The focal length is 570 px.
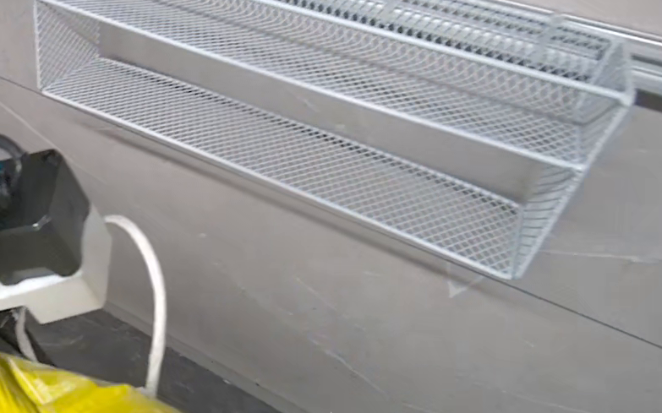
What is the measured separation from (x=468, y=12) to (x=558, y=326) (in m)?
0.263

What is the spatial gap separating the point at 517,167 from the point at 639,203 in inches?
3.27

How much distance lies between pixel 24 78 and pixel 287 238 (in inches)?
14.63

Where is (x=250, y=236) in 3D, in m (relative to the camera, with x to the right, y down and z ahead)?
(-0.089, 0.030, 0.620)

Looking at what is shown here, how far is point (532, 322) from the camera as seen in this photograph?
57.6cm

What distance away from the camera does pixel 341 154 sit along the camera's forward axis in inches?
21.03

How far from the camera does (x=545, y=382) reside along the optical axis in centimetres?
59.0

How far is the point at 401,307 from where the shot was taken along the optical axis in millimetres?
602

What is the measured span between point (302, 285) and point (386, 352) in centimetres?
10.5

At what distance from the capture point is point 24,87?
2.095 feet

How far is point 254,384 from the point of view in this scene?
2.192 ft

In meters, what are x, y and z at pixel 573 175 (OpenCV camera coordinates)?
(0.135, -0.015, 0.410)

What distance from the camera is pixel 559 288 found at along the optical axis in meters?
0.561

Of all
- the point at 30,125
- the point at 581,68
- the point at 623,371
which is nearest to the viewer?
the point at 581,68

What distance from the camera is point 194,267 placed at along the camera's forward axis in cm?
65.3

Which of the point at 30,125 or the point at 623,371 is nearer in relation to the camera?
the point at 623,371

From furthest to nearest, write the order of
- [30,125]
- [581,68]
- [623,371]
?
[30,125], [623,371], [581,68]

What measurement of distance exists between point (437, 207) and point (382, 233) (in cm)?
9.7

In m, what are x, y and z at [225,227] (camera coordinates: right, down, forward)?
(-0.118, 0.022, 0.625)

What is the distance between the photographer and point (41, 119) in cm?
64.8

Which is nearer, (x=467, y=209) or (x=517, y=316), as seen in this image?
(x=467, y=209)

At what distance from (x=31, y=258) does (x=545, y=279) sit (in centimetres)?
48.4

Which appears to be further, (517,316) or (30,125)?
(30,125)
